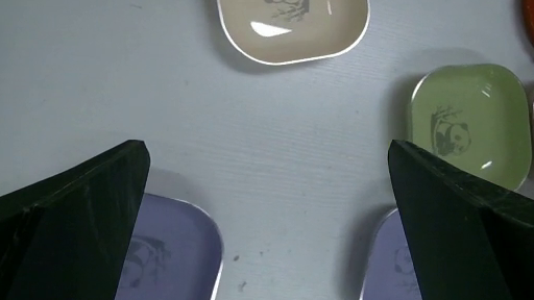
Would pulling the light green plate at pixel <468, 110> to the left bring it closer to the centre of the photo?
[1] yes
[2] no
1
After exchanging the two side halves of this picture, would the left half contain the part of the lavender plate at pixel <169, 280>?
[1] no
[2] yes
1
